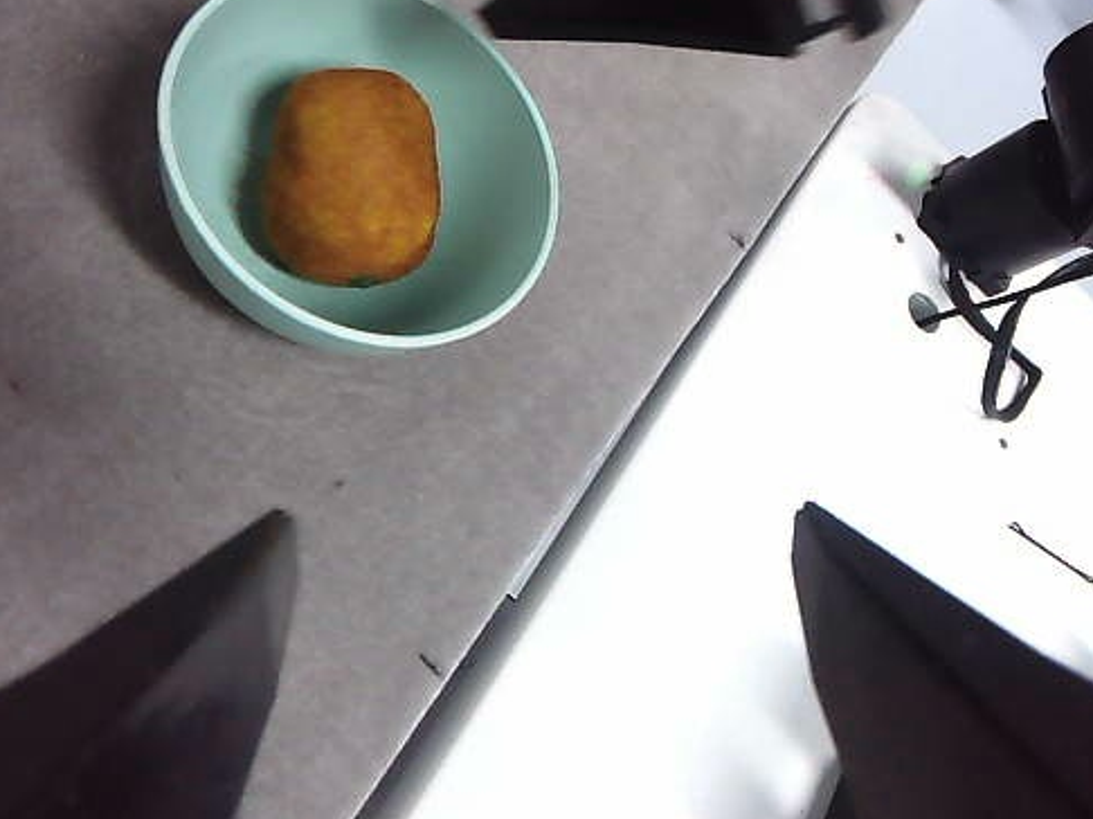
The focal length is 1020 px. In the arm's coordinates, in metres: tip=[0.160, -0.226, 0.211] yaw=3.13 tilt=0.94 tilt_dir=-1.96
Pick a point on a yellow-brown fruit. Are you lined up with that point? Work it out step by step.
Yellow-brown fruit: at (354, 174)
Where the gripper would land if lowered straight down: (229, 701)
Offset right in the picture ≈ 0.006 m
Offset up in the picture ≈ 0.141 m
Picture right, in the arm's axes = (cos(yaw), sin(yaw)) = (cos(3.13), sin(3.13)) = (-1.000, 0.012)
Picture up, in the arm's axes = (-sin(yaw), cos(yaw)) = (-0.012, -1.000)
Move = offset right × picture right + offset up × picture up = 0.006 × (-1.000, 0.012) + 0.141 × (-0.012, -1.000) = (-0.008, -0.141) m
New position = tip + move = (0.160, -0.226) + (-0.008, -0.141) = (0.152, -0.367) m
Length of the move = √((-0.008)² + (-0.141)²) = 0.141 m
Lined up (within 0.02 m)? 0.141 ≥ 0.02, so no
